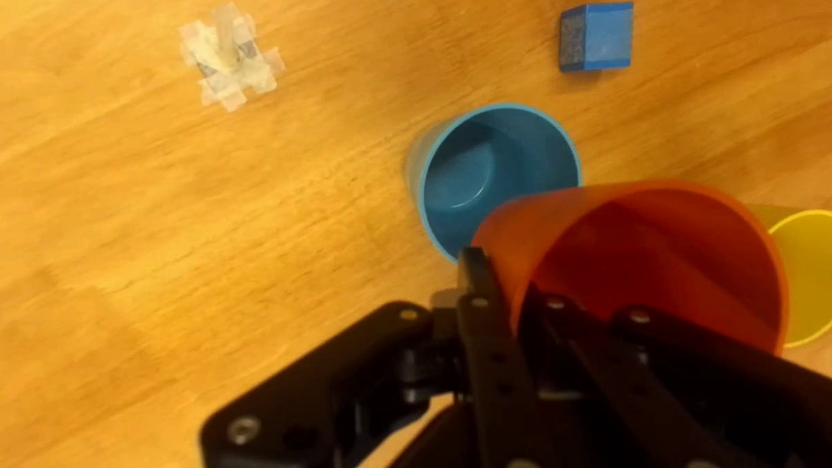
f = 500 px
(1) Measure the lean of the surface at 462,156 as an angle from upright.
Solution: 83 degrees.
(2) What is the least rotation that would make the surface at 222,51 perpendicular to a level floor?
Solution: 89 degrees.
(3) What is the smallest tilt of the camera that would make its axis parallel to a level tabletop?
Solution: 70 degrees.
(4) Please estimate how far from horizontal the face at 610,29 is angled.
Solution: 2 degrees.
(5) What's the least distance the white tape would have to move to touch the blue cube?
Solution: 16 centimetres.
